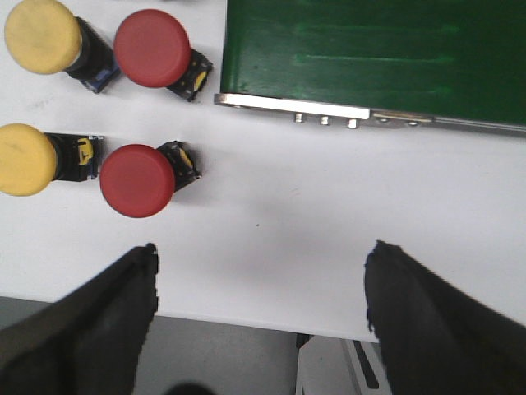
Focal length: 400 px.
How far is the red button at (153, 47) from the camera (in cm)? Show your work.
Actual span ≈ 3.7 cm
Opposite edges: (119, 65), (185, 32)
Apparent span = √((185 - 119)² + (65 - 32)²) = 74 px
Distance = focal length · actual span / apparent span = 400 · 3.7 / 74 = 20.0 cm
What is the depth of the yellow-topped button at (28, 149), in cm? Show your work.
Actual span ≈ 3.6 cm
Opposite edges: (28, 125), (28, 195)
Apparent span = 195 - 125 = 70 px
Distance = focal length · actual span / apparent span = 400 · 3.6 / 70 = 20.6 cm
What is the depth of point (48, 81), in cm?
27.9
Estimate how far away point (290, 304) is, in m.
0.289
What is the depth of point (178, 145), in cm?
24.4
